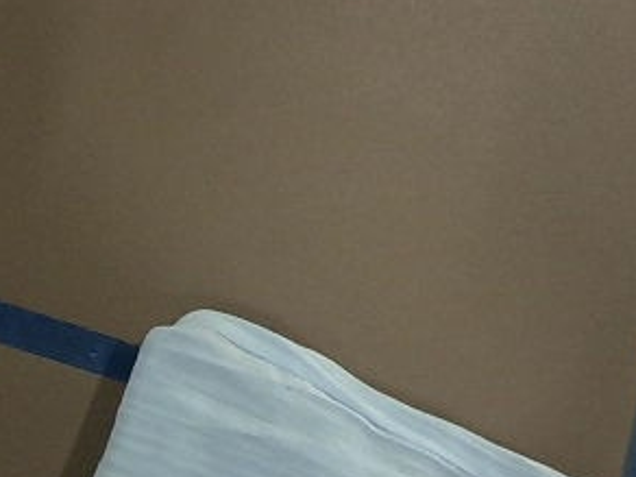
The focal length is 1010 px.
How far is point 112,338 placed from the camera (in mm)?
254

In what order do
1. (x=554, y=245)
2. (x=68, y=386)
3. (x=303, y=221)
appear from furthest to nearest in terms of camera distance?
(x=554, y=245), (x=303, y=221), (x=68, y=386)

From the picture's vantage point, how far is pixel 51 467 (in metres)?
0.248

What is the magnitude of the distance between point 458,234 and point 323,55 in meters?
0.063

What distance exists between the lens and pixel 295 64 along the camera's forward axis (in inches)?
10.82

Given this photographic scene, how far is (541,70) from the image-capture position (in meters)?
0.303

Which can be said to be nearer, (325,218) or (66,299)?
(66,299)

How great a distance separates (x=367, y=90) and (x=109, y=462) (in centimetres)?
12.0

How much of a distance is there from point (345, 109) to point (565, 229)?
0.251 ft

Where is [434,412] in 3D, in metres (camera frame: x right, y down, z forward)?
(0.032, 0.048, 0.282)

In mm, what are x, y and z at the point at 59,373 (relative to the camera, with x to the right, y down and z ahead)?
(-64, 33, 249)

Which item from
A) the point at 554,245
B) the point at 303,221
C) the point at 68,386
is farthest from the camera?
the point at 554,245

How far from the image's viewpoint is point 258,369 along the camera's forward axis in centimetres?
25.8

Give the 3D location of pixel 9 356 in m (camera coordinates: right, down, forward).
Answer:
(-0.075, 0.029, 0.245)

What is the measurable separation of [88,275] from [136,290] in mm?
13

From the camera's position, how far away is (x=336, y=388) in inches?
10.48

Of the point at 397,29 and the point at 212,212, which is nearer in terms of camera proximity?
the point at 212,212

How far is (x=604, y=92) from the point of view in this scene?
311 mm

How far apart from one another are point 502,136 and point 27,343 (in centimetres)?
14.6

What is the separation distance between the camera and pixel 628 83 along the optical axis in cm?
31.4

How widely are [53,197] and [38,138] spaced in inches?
0.60

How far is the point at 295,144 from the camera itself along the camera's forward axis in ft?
0.898

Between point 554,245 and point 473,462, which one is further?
point 554,245
